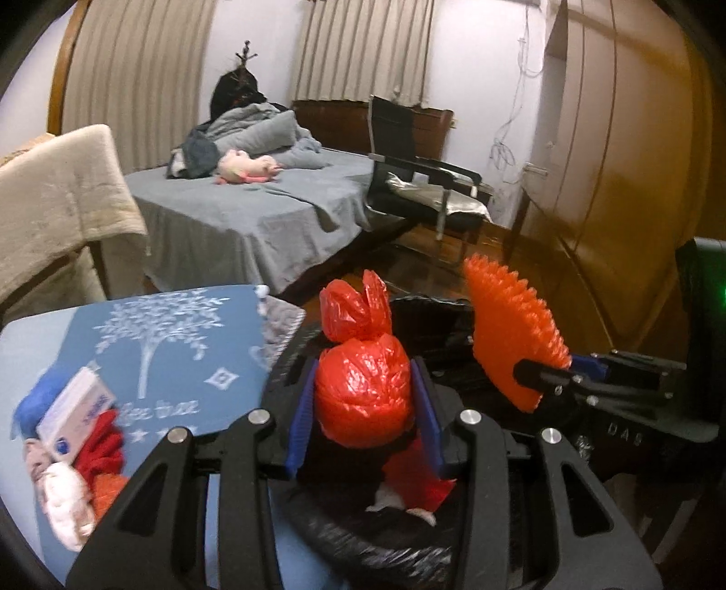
[request] Can you measure the blue table at <150, 362> to the knotted red plastic bag at <363, 395> in cm?
[reply] Roughly 28.3 cm.
[request] Can you measure the spot at <377, 188> to the orange foam at <512, 345> in cm?
[reply] Roughly 124.3 cm.
[request] Can you measure the spot at <483, 194> to the spot at <562, 218> in cm?
[reply] Roughly 151.0 cm.
[request] Can you measure the spot at <436, 193> to the spot at <498, 215> in cm?
[reply] Roughly 137.2 cm.
[request] Can you measure the spot at <367, 361> to the spot at <169, 410> in cm?
[reply] Roughly 22.6 cm.
[request] If I'm looking through this camera, how far away is the orange foam at <512, 345> in cm?
[reply] It's 16.5 cm away.
[request] Depth order question: does the knotted red plastic bag at <363, 395> come after the blue table at <150, 362> going away from the camera? Return a boolean.
[reply] false
[request] the spot at <483, 194> or the spot at <169, 410> nearer to camera
[reply] The spot at <169, 410> is closer.
